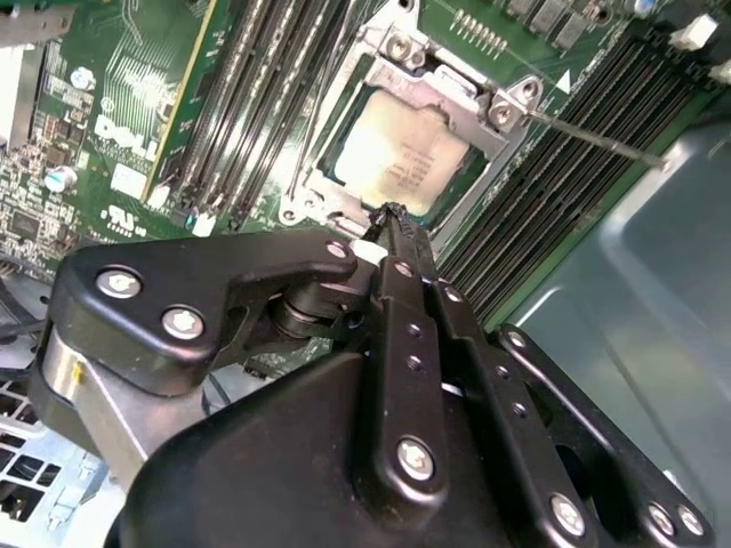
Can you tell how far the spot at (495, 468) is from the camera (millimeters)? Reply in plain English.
The distance from the camera to the spot at (495, 468) is 78 millimeters.
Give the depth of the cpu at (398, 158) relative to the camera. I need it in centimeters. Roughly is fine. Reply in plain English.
Looking through the camera, the cpu at (398, 158) is about 18 centimeters away.
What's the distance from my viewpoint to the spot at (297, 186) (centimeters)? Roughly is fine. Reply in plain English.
In this image, the depth of the spot at (297, 186) is roughly 19 centimeters.
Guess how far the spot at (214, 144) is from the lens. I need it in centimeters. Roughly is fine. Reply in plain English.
The spot at (214, 144) has a depth from the camera of 18 centimeters.
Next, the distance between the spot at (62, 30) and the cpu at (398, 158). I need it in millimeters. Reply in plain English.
The distance separating the spot at (62, 30) and the cpu at (398, 158) is roughly 120 millimeters.
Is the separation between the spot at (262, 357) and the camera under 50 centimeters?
yes
